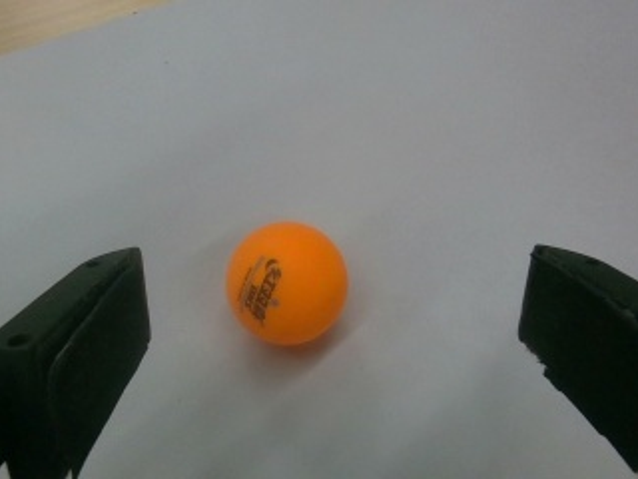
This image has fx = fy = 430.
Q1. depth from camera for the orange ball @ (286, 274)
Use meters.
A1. Somewhere near 0.13 meters.

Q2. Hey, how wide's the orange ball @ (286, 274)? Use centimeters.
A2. Probably around 4 centimeters.

